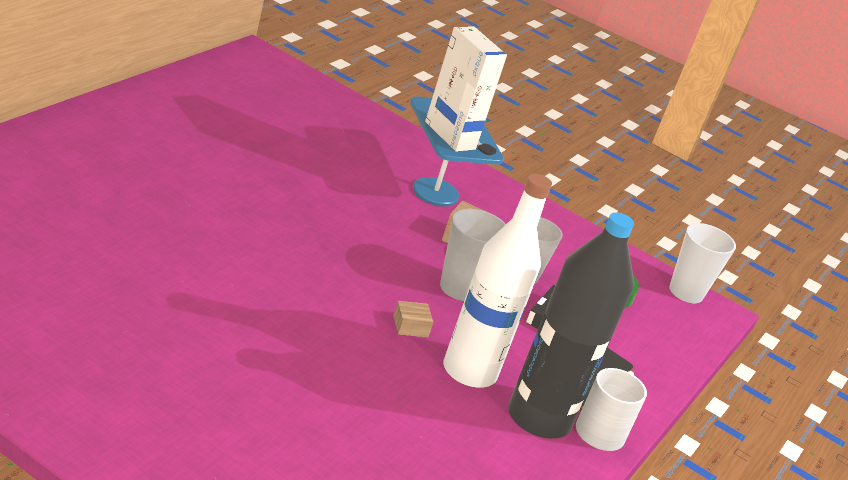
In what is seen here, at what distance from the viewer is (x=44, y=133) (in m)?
1.93

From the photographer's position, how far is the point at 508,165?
3.61 metres

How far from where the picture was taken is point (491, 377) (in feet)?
5.59

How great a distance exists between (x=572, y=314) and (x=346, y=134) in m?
0.73

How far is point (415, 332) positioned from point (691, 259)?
48.1 cm

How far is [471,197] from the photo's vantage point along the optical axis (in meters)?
2.11

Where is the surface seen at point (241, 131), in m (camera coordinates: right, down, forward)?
(-0.292, -0.174, 2.088)

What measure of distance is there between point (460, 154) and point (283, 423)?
1.889 feet

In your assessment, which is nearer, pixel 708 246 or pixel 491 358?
pixel 491 358

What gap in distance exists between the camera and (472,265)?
1817 mm

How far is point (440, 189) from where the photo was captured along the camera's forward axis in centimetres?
208.7

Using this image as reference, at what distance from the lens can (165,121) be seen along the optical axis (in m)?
2.05

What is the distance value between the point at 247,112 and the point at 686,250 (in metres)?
0.74

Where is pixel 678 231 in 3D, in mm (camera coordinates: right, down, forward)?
(696, -23, 3561)

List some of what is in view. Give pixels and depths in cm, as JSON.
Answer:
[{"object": "bottle", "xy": [574, 332], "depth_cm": 156.8}, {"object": "cup", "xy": [466, 249], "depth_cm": 180.4}]

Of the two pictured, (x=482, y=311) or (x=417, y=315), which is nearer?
(x=482, y=311)

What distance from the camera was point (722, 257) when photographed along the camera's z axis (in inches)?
77.28

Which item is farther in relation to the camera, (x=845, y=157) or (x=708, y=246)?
(x=845, y=157)
